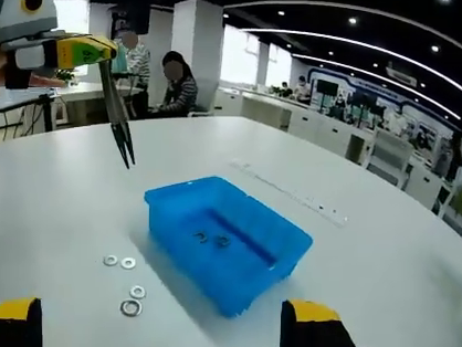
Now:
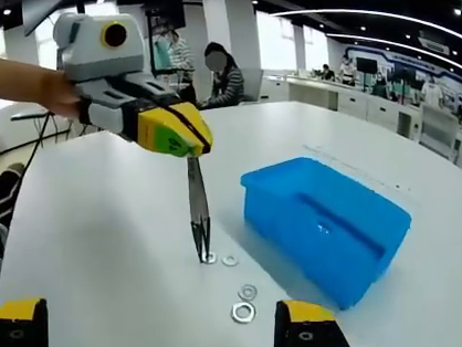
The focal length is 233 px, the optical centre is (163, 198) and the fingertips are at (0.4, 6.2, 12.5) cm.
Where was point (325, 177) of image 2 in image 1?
[232, 196]
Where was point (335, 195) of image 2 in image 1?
[239, 213]
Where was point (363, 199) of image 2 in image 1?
[264, 219]
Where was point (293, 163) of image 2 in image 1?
[203, 181]
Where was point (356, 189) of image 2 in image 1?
[259, 210]
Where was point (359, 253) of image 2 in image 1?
[254, 267]
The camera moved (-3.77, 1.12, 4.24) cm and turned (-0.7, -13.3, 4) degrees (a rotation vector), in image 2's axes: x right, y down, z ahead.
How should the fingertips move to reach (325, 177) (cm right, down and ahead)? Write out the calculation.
In image 1: (232, 196)
Lens distortion: too large to triangulate
Depth ≈ 23.7 cm
Right of the camera ≈ 19.9 cm
Down from the camera ≈ -2.6 cm
From the fingertips = (right, down, depth) - fingertips = (19.9, -2.6, 23.7) - (0.4, 6.2, 12.5) = (19.5, -8.8, 11.2) cm
If I closed now, would that point be between the fingertips? no
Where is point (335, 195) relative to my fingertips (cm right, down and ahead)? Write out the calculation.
In image 1: (239, 213)
Lens distortion: too large to triangulate
Depth ≈ 22.6 cm
Right of the camera ≈ 20.7 cm
Down from the camera ≈ -0.4 cm
From the fingertips = (right, down, depth) - fingertips = (20.7, -0.4, 22.6) - (0.4, 6.2, 12.5) = (20.3, -6.6, 10.1) cm
If I closed now, would that point be between the fingertips? no
